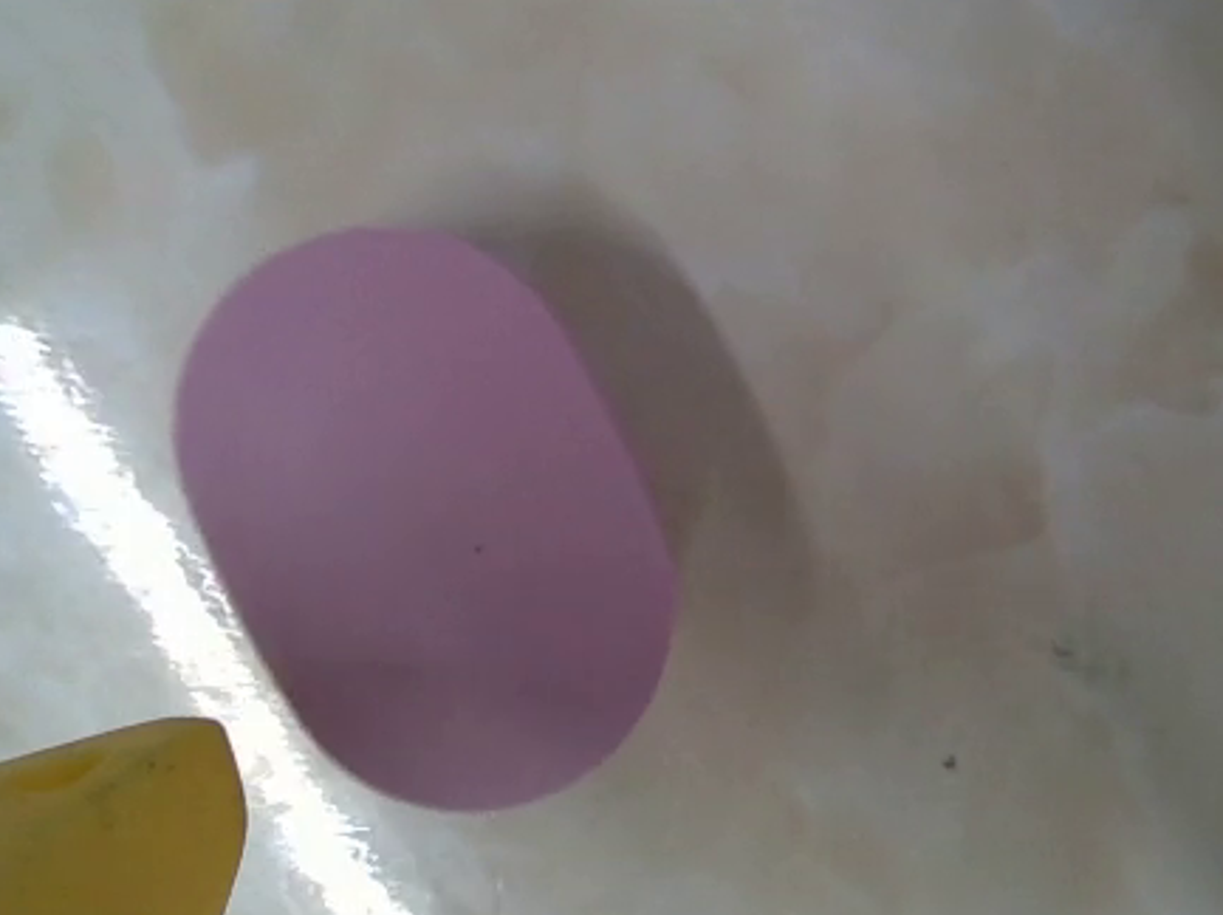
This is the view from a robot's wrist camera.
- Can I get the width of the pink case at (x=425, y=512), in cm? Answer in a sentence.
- In reality, the pink case at (x=425, y=512) is 4.2 cm wide.
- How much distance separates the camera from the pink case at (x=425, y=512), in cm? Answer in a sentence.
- The camera is separated from the pink case at (x=425, y=512) by 10.7 cm.
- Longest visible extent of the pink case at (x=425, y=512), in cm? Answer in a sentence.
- The true length of the pink case at (x=425, y=512), not its pixel size, is 5.9 cm.
